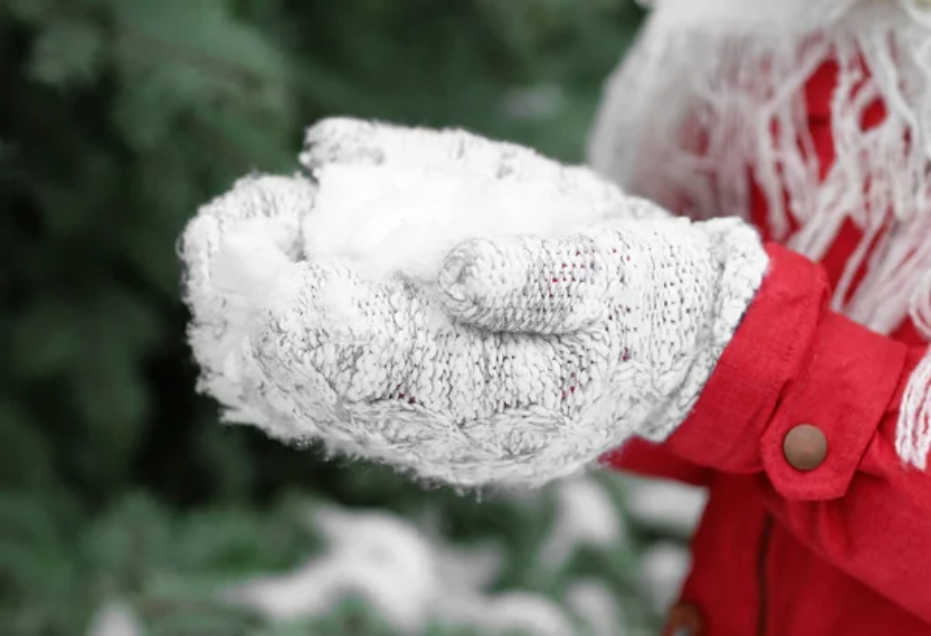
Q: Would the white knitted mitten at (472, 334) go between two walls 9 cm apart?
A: No.
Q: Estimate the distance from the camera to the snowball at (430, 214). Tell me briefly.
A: About 55.8 cm from the camera.
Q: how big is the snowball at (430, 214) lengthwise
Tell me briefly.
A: I'd put the snowball at (430, 214) at 11.6 cm.
